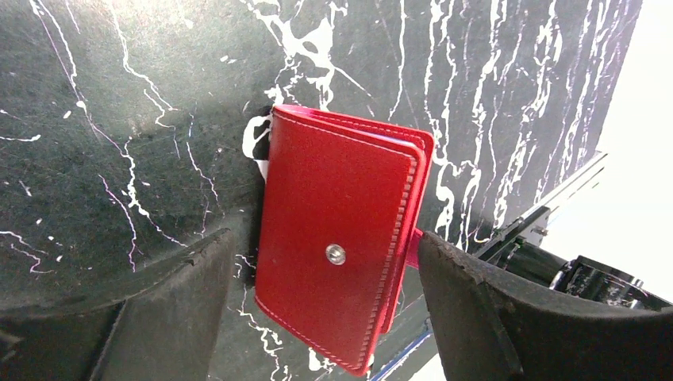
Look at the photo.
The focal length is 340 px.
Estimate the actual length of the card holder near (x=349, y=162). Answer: About 11.2 centimeters
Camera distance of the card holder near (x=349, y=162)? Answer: About 13.5 centimeters
